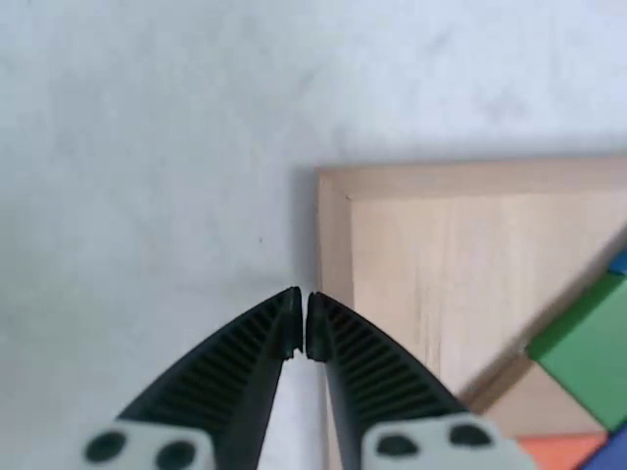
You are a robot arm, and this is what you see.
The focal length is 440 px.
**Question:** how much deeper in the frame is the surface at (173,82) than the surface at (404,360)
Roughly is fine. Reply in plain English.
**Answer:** Depth-wise, the surface at (173,82) exceeds the surface at (404,360) by 4 centimetres.

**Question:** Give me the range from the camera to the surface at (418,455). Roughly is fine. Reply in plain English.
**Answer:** The surface at (418,455) sits 7 centimetres from the camera.

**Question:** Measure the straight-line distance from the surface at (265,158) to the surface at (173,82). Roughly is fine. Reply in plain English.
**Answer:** The surface at (173,82) lies at a distance from the surface at (265,158) of about 4 centimetres.

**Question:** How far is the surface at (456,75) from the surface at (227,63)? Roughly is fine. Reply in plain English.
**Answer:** The straight-line distance between the surface at (456,75) and the surface at (227,63) is 7 centimetres.

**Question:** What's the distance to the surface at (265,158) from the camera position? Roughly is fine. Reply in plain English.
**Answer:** In camera coordinates, the surface at (265,158) has a depth of 14 centimetres.

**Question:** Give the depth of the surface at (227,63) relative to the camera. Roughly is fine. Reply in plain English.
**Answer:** From the viewpoint of this photo, the surface at (227,63) is 14 centimetres away.

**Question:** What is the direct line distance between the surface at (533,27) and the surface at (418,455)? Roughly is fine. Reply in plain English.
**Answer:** In the real scene, the surface at (533,27) and the surface at (418,455) are separated by 13 centimetres, point to point.

